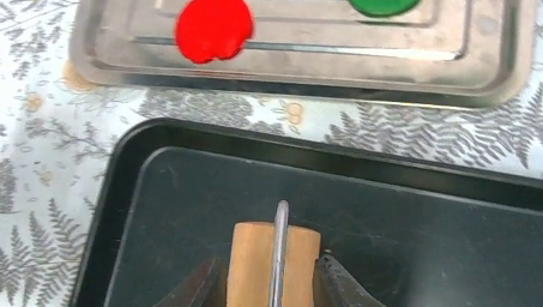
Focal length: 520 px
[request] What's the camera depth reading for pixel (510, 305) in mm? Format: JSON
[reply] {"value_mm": 321}
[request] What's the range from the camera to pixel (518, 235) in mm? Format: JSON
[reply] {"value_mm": 332}
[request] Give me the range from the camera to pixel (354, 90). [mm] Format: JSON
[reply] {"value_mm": 381}
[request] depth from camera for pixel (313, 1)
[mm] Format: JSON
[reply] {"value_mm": 410}
